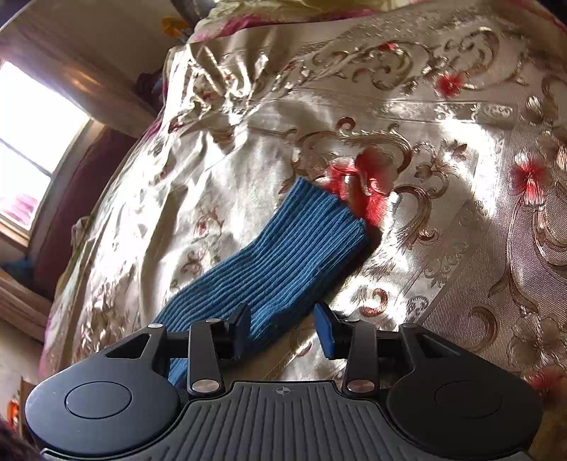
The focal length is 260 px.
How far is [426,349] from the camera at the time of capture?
7.3 cm

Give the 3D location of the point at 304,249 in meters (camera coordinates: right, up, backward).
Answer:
(0.015, -0.003, -0.189)

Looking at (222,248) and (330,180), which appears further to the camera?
(222,248)

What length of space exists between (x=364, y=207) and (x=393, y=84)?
115 mm

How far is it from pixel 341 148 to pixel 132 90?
199.6 cm

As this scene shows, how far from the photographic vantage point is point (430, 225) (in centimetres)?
13.1

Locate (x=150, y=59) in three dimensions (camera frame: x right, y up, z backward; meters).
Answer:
(-0.986, 1.372, -1.406)

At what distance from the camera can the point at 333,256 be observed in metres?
0.166

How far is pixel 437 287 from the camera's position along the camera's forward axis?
0.114 m

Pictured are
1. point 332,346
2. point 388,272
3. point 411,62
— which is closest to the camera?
point 332,346

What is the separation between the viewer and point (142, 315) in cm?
26.0

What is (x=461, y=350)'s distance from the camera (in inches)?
2.48

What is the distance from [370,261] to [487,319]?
78mm

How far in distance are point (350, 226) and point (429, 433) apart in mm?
142

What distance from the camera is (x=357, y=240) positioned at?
6.27 inches

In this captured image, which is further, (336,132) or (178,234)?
(178,234)

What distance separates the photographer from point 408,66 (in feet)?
0.551

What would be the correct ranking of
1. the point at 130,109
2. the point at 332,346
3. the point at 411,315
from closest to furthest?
the point at 332,346
the point at 411,315
the point at 130,109

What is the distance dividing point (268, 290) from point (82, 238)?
1244 millimetres

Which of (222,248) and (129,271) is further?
(129,271)

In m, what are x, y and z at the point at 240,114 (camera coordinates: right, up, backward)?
(-0.074, 0.218, -0.400)

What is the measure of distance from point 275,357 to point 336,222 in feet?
0.333

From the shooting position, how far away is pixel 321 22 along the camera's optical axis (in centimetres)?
28.1
